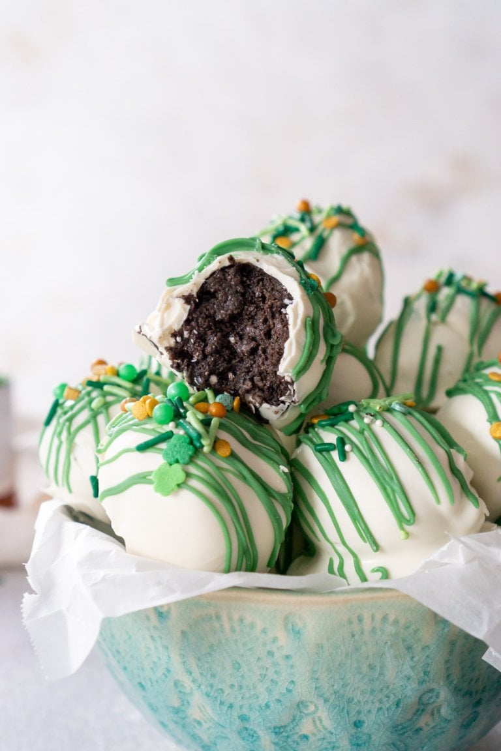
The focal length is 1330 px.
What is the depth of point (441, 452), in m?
0.265
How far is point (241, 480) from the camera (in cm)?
25.3
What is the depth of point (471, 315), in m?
0.321
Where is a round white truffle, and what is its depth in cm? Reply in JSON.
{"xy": [379, 492], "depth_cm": 25.9}
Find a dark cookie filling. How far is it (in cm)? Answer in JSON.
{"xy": [236, 335], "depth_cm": 26.7}
